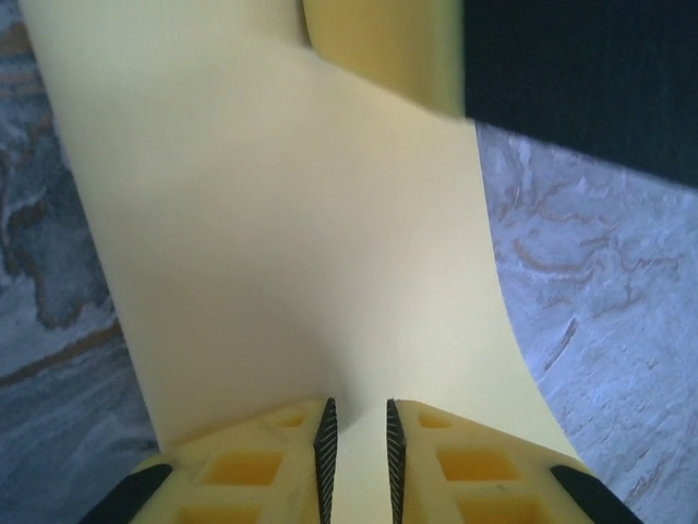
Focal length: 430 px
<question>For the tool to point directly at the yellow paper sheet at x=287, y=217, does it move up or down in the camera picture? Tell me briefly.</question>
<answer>Up, in its own frame.</answer>
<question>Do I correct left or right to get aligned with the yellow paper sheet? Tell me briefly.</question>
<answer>Confirmed: left.</answer>
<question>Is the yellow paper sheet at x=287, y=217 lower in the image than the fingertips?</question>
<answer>No.</answer>
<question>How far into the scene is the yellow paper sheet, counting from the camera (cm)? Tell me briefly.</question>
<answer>Close to 8.4 centimetres.</answer>
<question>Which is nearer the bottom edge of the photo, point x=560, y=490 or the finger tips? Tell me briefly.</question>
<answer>Point x=560, y=490 is nearer the bottom of the photo than the finger tips.</answer>
